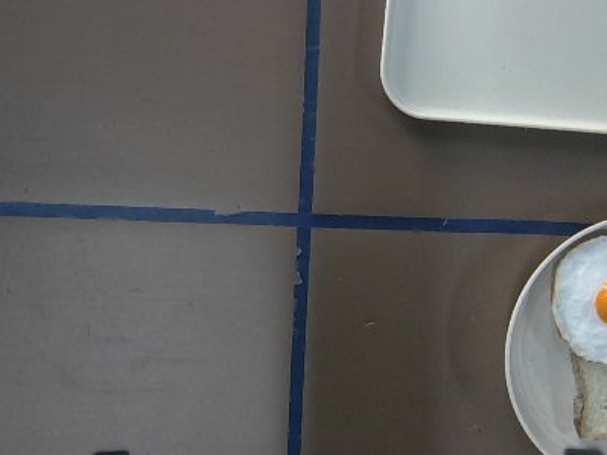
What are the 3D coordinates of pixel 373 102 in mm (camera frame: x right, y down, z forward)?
(49, -88, 496)

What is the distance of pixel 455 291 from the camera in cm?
51.3

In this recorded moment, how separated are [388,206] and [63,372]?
0.864 feet

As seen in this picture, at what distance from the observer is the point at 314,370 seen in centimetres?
51.5

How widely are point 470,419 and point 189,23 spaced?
0.35 m

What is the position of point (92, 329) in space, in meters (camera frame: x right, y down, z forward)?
(-0.152, 0.073, 0.505)

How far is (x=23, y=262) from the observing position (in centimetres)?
49.8

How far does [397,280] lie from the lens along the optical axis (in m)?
0.51

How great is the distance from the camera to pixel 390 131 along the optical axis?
499 millimetres

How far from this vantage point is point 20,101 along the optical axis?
1.593 ft

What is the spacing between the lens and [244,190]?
1.637ft

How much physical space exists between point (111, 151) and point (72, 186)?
0.04m

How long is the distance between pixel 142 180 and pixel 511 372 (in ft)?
0.96

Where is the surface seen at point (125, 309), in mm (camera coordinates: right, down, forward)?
(-128, 59, 504)

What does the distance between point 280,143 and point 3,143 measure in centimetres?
19.4

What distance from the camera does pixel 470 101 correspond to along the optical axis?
1.633 ft

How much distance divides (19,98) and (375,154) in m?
0.25

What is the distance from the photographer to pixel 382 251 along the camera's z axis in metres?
0.51
